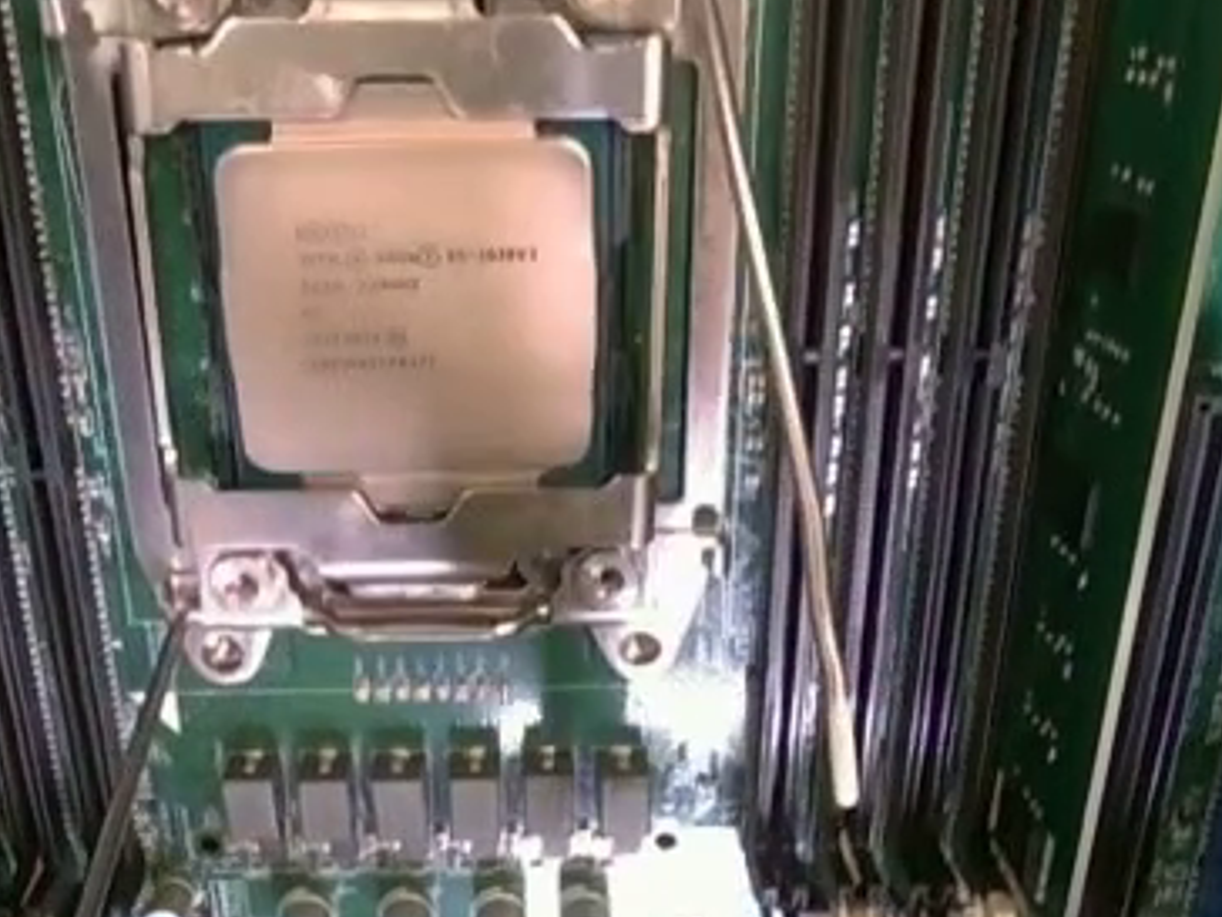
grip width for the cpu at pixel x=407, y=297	4.4 cm
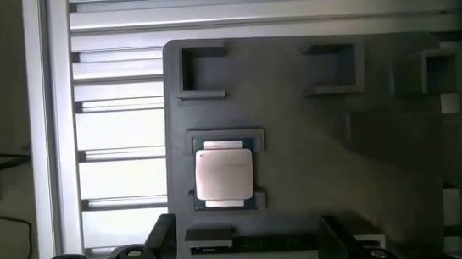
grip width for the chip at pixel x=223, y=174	4.1 cm
